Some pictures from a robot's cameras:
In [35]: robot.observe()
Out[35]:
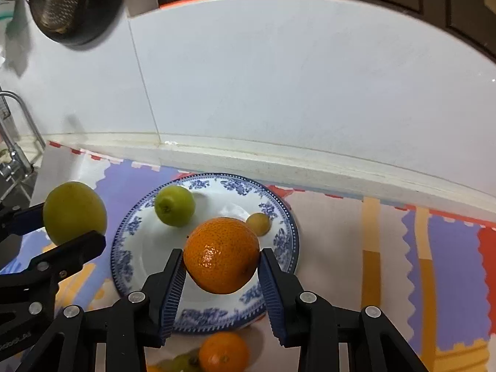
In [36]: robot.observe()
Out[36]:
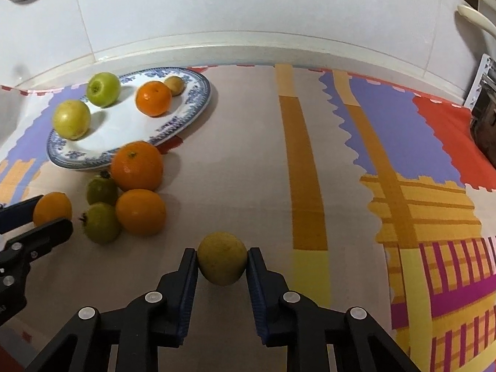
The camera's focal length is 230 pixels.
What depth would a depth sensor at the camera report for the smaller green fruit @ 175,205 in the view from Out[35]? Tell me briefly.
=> 0.253 metres or so.
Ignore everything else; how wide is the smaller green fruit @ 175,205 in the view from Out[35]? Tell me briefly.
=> Somewhere near 0.050 metres.
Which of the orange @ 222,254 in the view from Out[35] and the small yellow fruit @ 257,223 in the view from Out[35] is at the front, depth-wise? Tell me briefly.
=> That would be the orange.
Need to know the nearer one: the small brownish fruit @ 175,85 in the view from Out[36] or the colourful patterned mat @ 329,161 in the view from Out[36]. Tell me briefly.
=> The colourful patterned mat is nearer.
